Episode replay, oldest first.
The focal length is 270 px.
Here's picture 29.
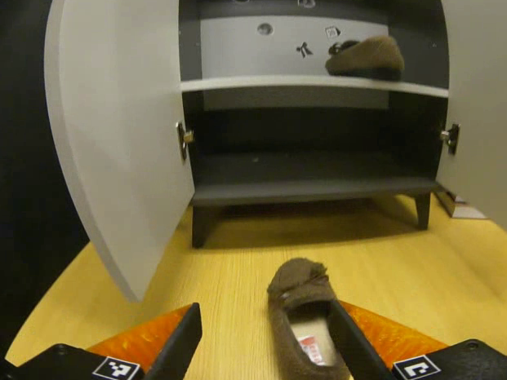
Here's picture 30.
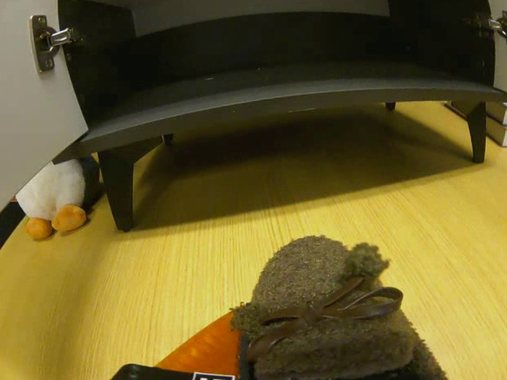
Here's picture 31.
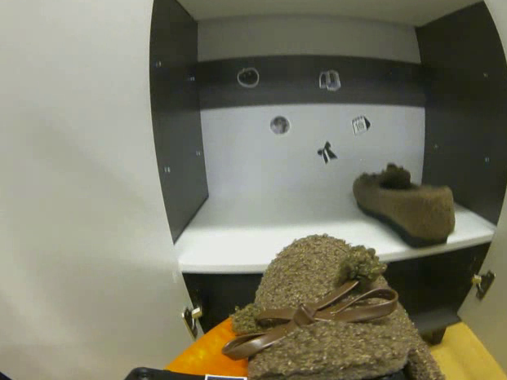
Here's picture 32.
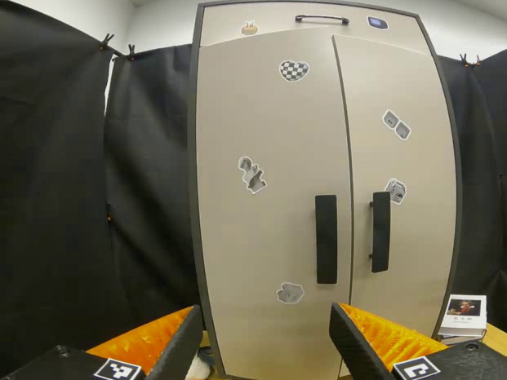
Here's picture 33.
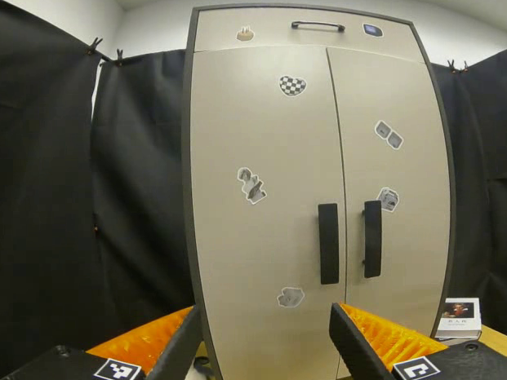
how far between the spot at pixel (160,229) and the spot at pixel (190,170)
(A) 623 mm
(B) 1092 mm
A
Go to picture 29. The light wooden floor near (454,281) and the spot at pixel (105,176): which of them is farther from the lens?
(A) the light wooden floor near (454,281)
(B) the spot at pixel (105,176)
A
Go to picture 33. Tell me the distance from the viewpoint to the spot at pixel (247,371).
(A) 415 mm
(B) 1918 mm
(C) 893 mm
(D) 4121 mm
A
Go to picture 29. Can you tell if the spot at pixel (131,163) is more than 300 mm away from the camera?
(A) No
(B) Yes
A
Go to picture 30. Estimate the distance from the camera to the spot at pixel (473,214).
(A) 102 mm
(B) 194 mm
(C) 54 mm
B
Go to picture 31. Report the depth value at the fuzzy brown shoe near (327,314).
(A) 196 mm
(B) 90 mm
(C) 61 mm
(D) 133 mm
B
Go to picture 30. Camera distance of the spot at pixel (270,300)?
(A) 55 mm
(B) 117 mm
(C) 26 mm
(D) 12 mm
B
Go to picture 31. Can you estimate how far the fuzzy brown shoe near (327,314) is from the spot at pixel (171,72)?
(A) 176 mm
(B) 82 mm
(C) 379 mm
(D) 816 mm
C
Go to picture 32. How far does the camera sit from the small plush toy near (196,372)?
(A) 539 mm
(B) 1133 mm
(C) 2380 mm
A
